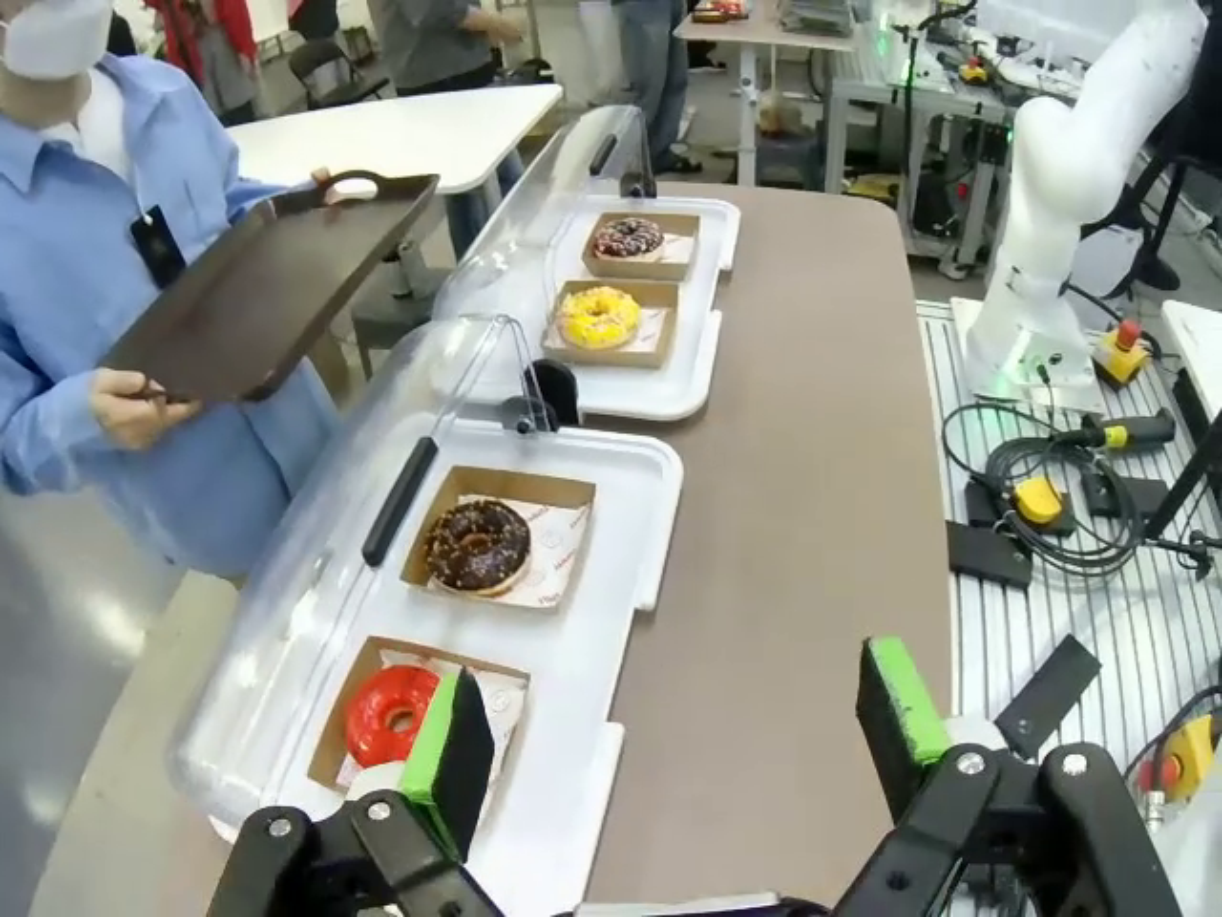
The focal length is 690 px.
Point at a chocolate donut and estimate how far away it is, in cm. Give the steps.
Pixel: (478, 549)
Edges: (426, 547), (529, 547)
Size in the image = 529 - 426 = 103 px
Real size ~ 9.1 cm
Depth = focal length * real size / size in the image = 690 * 9.1 / 103 = 61.0 cm
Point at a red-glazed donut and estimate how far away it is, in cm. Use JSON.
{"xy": [388, 707], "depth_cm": 46.9}
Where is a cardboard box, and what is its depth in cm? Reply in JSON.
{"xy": [646, 352], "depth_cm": 76.3}
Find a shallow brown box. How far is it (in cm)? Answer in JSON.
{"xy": [329, 759], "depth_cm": 44.6}
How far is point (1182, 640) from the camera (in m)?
0.65
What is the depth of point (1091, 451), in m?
0.82
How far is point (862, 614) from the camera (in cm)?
56.5
